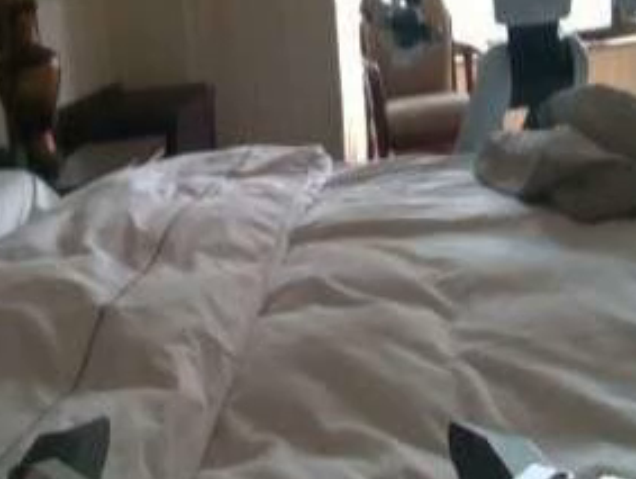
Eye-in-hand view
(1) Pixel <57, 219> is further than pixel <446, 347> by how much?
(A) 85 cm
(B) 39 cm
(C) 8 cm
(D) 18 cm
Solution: B
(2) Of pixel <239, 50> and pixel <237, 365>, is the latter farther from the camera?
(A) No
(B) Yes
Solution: A
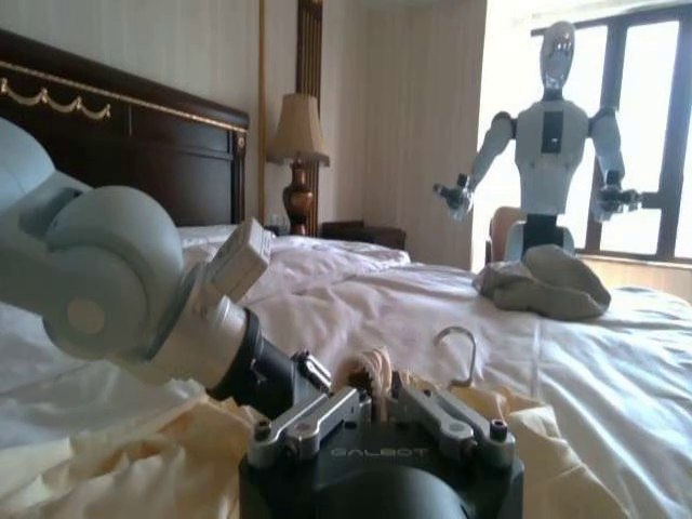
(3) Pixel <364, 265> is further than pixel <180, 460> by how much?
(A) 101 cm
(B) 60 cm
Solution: A
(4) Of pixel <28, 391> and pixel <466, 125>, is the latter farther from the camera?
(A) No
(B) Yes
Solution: B
